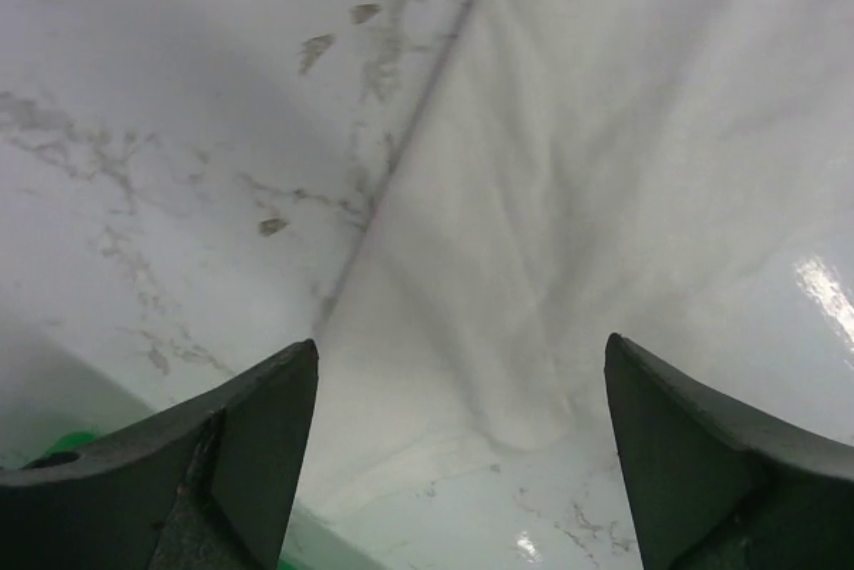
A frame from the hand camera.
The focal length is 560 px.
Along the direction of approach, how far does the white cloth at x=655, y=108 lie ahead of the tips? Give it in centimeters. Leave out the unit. 9.2
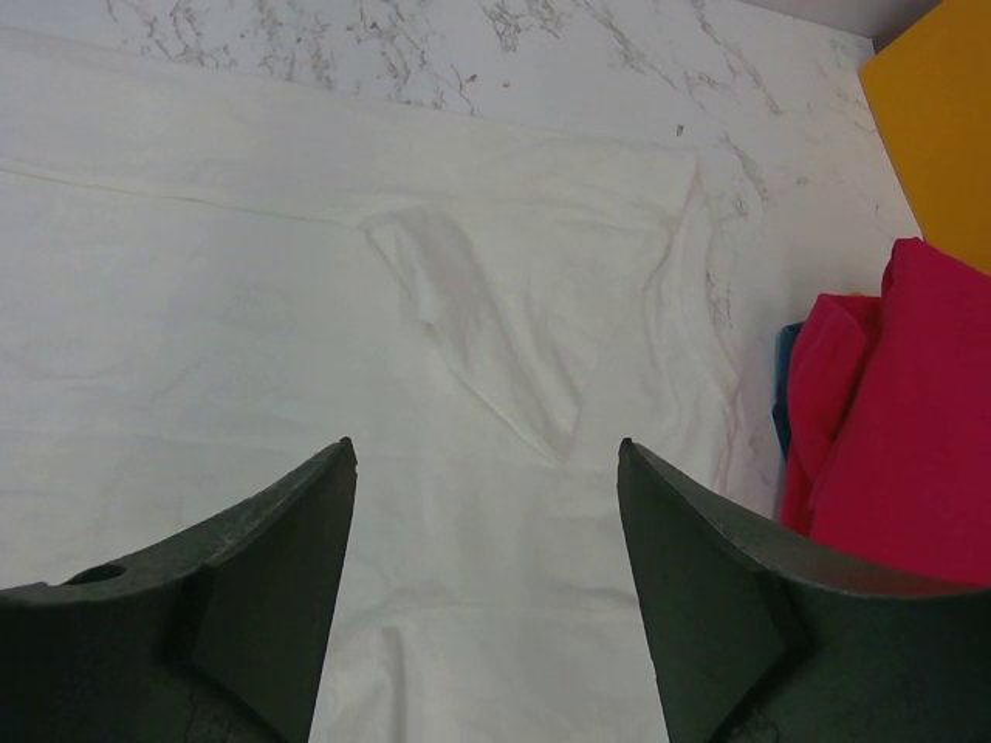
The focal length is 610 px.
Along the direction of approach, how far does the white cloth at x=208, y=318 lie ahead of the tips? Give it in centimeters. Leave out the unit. 15.9
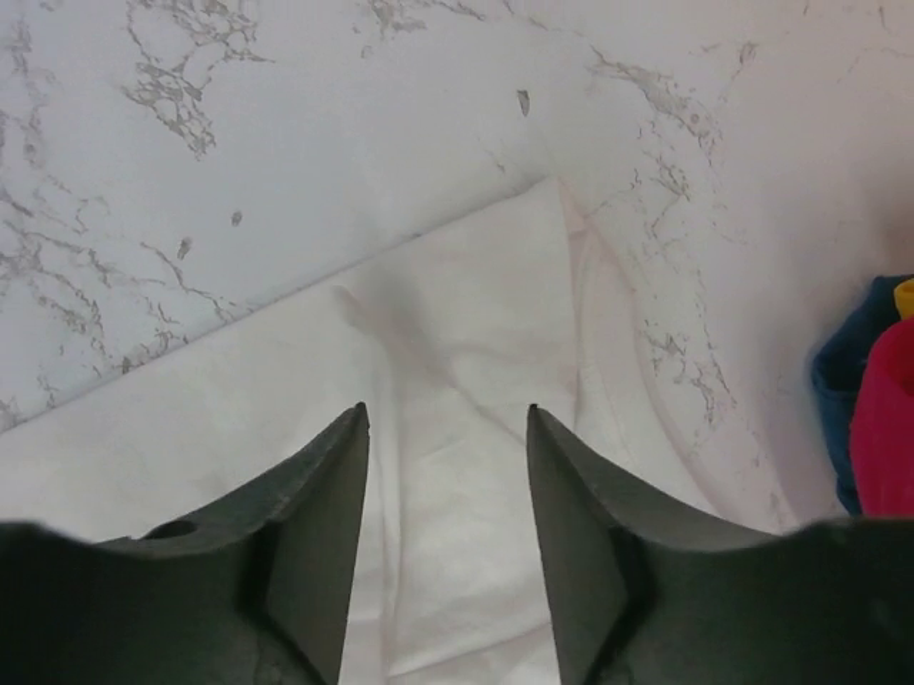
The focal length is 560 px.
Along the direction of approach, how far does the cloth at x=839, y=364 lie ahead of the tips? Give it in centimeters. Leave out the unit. 7.0
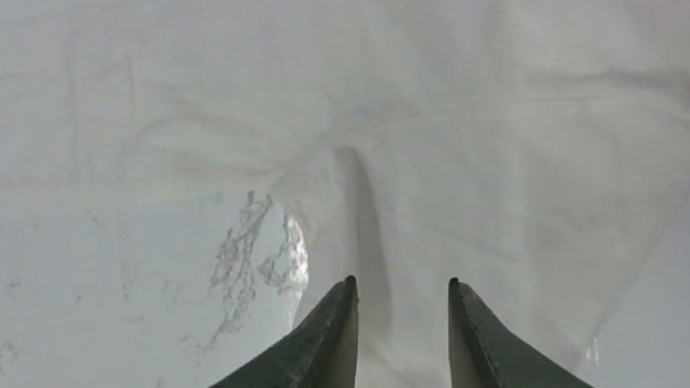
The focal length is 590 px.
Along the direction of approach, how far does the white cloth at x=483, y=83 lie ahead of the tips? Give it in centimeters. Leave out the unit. 13.3
